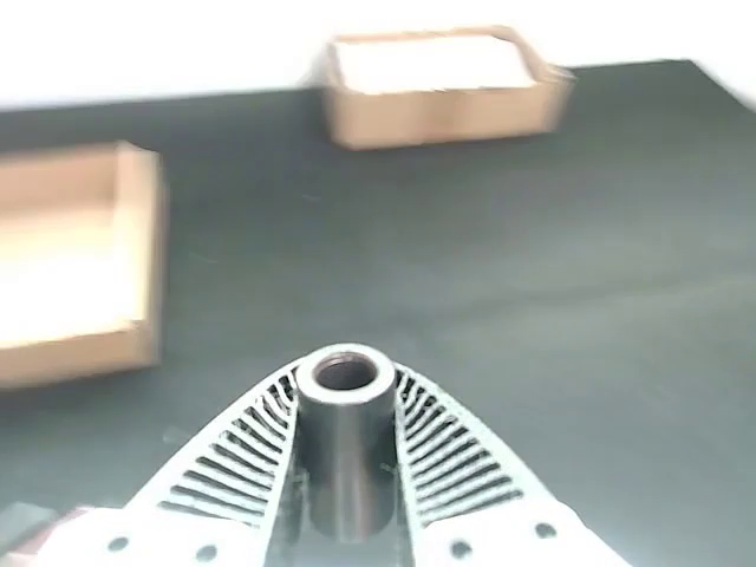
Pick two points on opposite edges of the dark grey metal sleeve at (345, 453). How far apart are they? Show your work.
True size ≈ 4.2 cm
Opposite edges: (345, 344), (345, 541)
Size in the image = 541 - 344 = 197 px
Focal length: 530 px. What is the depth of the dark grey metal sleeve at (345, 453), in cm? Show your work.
Distance = focal length · true size / size in the image = 530 · 4.2 / 197 = 11.3 cm
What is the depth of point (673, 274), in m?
0.379
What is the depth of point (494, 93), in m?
0.481
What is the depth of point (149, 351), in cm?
33.7
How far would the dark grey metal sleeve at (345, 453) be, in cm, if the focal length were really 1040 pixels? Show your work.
Distance = focal length · true size / size in the image = 1040 · 4.2 / 197 = 22.2 cm
